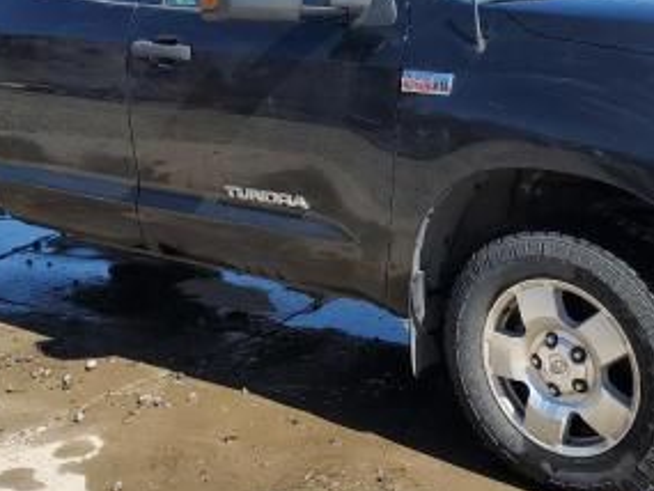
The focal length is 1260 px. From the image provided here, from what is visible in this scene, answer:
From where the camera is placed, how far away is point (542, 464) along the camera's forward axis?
3.82 metres

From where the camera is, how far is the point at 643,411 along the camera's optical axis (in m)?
3.57

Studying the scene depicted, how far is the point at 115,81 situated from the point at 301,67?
95 cm

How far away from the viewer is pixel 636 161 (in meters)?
3.39

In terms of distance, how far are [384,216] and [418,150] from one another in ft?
0.91

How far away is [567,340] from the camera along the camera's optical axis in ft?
12.2

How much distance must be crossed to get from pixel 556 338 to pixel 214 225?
143 cm

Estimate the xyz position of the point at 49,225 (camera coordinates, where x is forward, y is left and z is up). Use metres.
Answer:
(5.35, 1.16, 0.08)

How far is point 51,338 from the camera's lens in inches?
226

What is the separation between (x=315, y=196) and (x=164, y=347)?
158 cm

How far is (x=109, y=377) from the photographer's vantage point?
5.17m

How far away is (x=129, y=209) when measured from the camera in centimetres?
489

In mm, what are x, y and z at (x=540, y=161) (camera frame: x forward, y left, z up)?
(3596, -613, 241)

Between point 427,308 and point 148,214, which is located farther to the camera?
point 148,214

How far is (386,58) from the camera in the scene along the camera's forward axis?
13.0ft

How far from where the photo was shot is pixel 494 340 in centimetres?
388

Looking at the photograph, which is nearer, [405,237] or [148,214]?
[405,237]

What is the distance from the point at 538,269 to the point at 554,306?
4.9 inches

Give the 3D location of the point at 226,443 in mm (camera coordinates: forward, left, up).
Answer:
(4453, 350, -690)

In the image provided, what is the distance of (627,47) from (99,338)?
10.0 ft

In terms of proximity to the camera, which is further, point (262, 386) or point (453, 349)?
point (262, 386)
